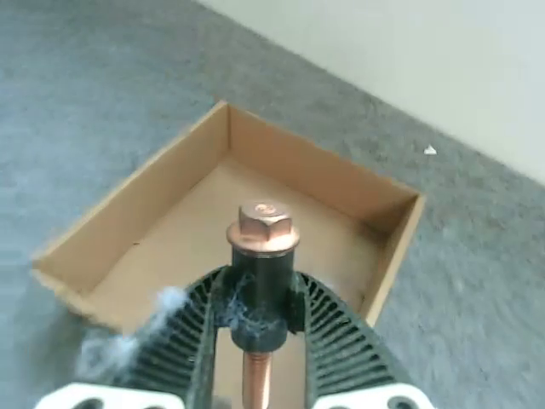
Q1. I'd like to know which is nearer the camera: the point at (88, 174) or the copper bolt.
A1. the copper bolt

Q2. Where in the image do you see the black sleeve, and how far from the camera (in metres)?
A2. (259, 289), 0.100 m

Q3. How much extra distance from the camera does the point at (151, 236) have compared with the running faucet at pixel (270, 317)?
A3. not in the image

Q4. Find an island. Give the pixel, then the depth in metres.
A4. not in frame

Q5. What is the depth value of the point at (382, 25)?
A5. 0.325 m

